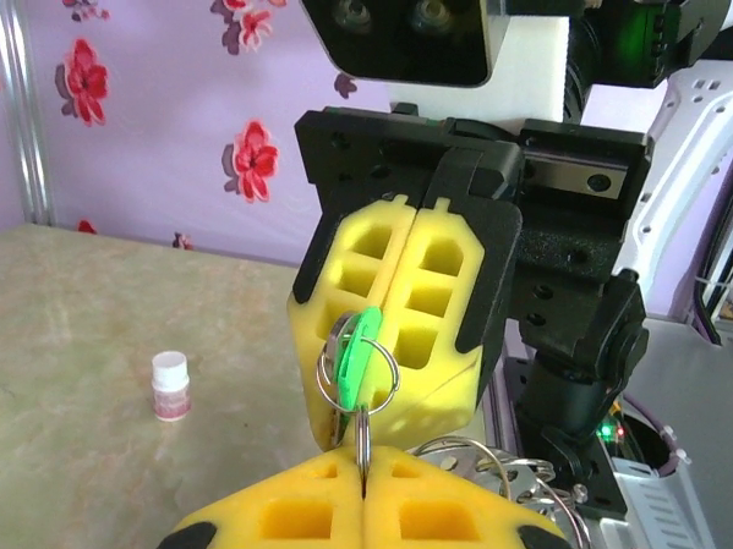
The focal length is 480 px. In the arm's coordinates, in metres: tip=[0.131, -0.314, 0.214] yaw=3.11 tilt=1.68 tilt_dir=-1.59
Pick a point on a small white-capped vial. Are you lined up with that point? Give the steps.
Small white-capped vial: at (169, 385)
Spot straight below the gripper: below the image
Gap right in the image ≈ -0.138 m
Gap up in the image ≈ 0.235 m
Image right, in the arm's axes = (cos(yaw), sin(yaw)) = (cos(3.11), sin(3.11)) = (-1.000, 0.032)
Image up, in the arm's axes = (-sin(yaw), cos(yaw)) = (-0.032, -1.000)
Move = gap right · image right + gap up · image up = -0.138 · (-1.000, 0.032) + 0.235 · (-0.032, -1.000) = (0.130, -0.239) m
Target = tip + move = (0.131, -0.314) + (0.130, -0.239) = (0.261, -0.553) m
Distance to move = √(0.130² + (-0.239)²) = 0.272 m
Lined up (within 0.02 m)? 0.272 ≥ 0.02, so no
